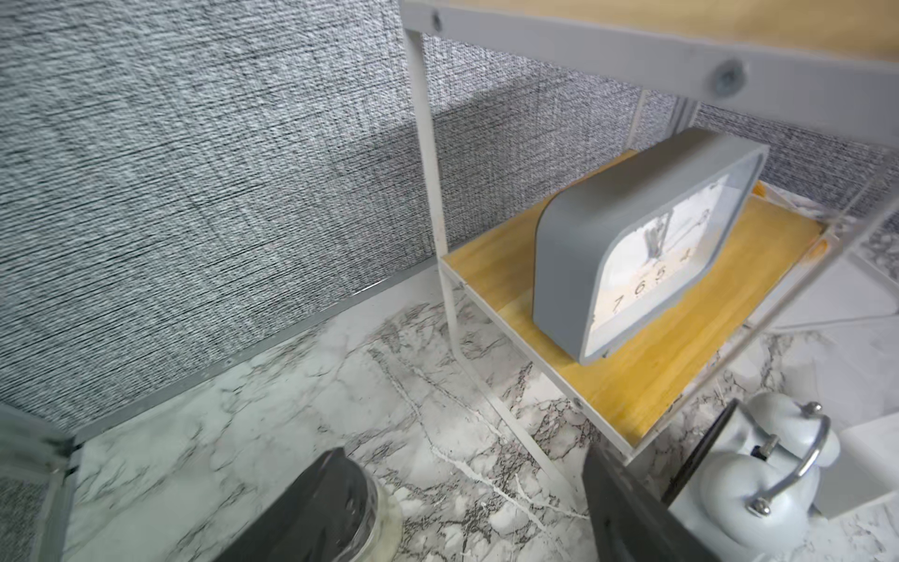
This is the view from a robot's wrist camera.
In this wrist-cam shot, is the grey clock located at column 635, row 229 on the left or the right side of the fingers? Answer: right
Tell me the along-axis distance from the gripper's tips to the grey clock located at column 635, row 229. Answer in millimetres. No need to be exact. Just the number. Answer: 83
